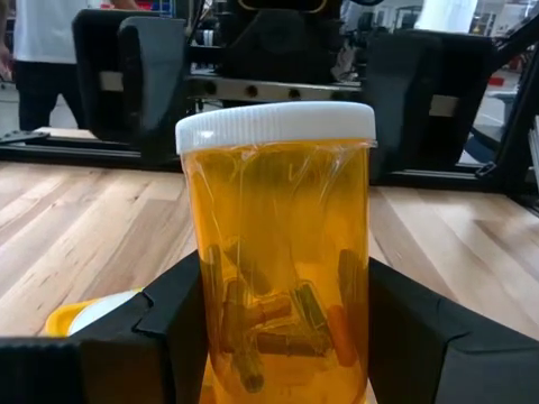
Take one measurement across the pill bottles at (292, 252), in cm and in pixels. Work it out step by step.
True size ~ 3.8 cm
Endpoints: (199, 252), (367, 252)
Size in the image = 367 - 199 = 168 px
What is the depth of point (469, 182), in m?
0.51
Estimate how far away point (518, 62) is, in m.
0.48
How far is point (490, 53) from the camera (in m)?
0.15
